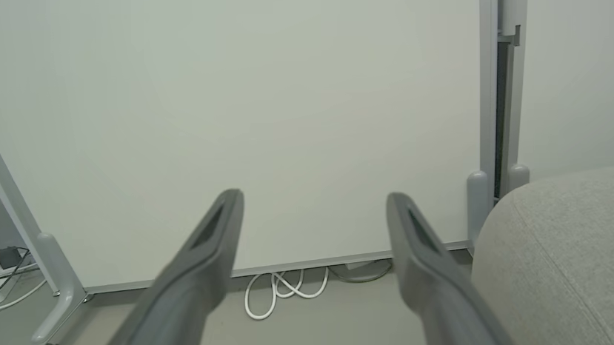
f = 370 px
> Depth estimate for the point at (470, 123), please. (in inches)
roughly 26.5 in
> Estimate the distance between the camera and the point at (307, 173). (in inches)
roughly 28.8 in
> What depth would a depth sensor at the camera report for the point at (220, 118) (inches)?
roughly 27.4 in
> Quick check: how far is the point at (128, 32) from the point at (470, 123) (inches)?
roughly 25.2 in
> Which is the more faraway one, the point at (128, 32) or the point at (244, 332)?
the point at (244, 332)
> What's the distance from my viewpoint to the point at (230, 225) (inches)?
roughly 3.7 in
